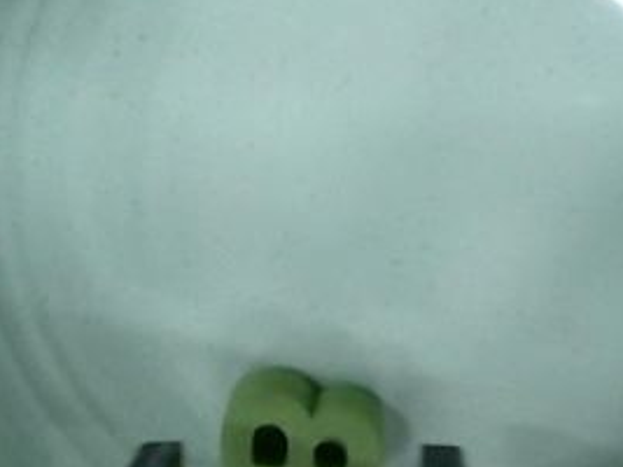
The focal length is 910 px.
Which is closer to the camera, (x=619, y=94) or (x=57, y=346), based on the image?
(x=619, y=94)

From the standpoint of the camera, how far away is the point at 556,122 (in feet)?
0.524

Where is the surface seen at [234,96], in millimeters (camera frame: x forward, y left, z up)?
(164, 14, 25)

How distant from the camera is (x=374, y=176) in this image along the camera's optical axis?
0.545 ft

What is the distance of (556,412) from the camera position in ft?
0.575

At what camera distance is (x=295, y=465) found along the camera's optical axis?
0.575ft

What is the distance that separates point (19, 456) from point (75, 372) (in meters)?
0.018

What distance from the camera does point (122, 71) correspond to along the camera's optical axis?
164 mm

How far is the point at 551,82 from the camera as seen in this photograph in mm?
158

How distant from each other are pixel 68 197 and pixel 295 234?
4.3 centimetres

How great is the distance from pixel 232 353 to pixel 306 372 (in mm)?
15

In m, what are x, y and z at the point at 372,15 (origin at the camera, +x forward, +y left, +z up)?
(0.158, -0.011, 0.039)

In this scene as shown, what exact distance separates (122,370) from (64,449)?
1.8 cm

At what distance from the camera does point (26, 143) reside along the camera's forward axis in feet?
0.546

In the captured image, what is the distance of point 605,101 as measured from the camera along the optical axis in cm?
15.8

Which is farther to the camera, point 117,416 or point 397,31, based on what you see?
point 117,416

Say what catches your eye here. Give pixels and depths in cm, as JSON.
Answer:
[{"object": "green letter", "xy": [304, 437], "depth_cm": 17.4}]
